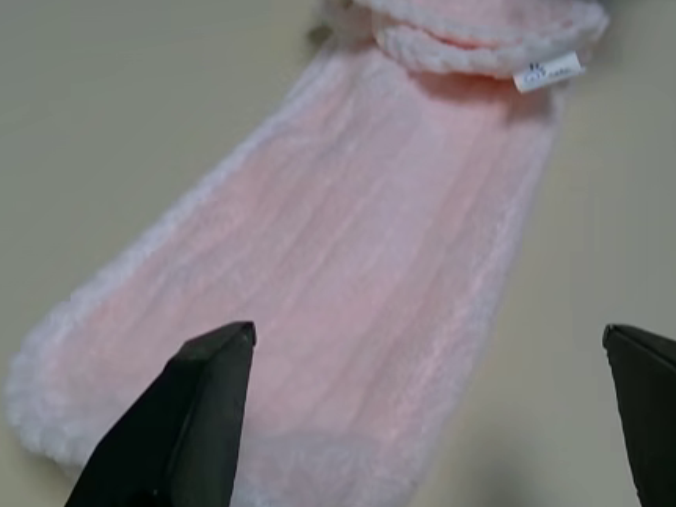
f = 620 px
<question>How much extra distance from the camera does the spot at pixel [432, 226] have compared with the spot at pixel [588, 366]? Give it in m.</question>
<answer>0.033 m.</answer>
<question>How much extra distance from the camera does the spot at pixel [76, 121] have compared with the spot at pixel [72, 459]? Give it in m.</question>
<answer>0.120 m.</answer>
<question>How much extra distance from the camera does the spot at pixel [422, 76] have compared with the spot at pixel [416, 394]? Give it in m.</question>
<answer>0.096 m.</answer>
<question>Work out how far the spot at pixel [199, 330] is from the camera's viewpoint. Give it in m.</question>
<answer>0.203 m.</answer>
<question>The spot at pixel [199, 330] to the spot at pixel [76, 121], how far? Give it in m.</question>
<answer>0.143 m.</answer>
